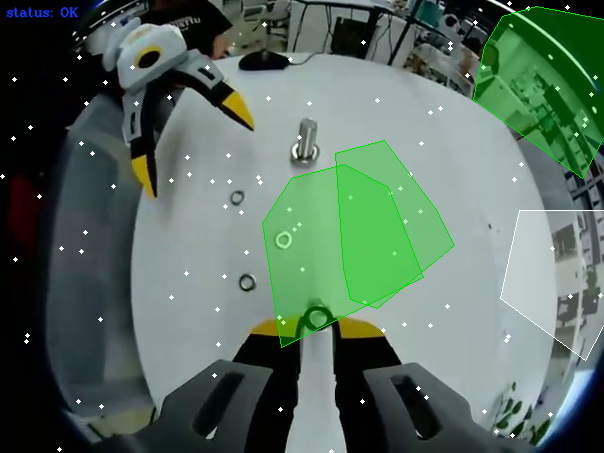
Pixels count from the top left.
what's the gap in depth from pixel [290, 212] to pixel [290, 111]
about 2.0 in

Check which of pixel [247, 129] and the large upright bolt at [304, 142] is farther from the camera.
pixel [247, 129]

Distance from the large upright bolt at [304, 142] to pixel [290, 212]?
about 3.2 in

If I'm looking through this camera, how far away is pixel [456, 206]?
about 10.3 in

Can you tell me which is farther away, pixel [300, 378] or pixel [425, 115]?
pixel [425, 115]

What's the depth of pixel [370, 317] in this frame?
about 7.9 in

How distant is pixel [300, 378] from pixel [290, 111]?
about 14.3 in

